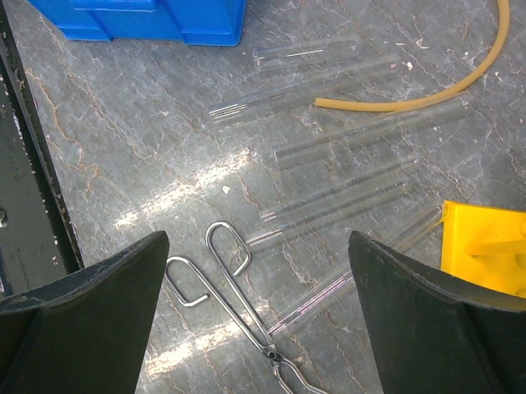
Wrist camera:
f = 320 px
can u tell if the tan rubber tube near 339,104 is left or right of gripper Pretty sure it's right.
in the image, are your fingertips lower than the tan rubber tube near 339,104 Yes.
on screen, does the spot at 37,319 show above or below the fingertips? In the image, the spot at 37,319 is below the fingertips.
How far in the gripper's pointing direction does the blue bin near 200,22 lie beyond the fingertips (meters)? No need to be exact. I'd say 0.23 m.
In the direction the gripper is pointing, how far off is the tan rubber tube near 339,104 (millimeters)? Approx. 172 mm.
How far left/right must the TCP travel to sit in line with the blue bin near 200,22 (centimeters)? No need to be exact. 5 cm left, more or less.
